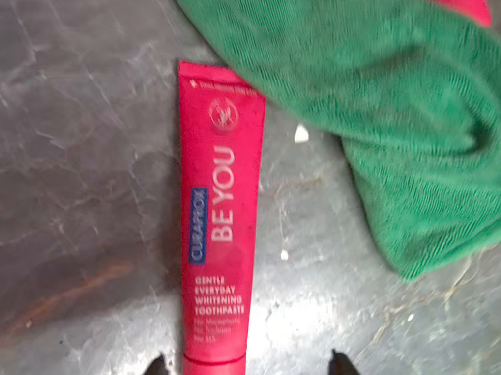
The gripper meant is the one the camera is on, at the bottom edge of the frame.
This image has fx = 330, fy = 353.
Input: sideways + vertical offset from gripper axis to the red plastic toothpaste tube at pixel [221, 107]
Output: left by 0.5in / up by 1.8in
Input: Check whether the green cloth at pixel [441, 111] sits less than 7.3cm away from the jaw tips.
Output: no
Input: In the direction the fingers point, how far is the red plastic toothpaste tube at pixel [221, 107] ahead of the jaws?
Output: 3.8in
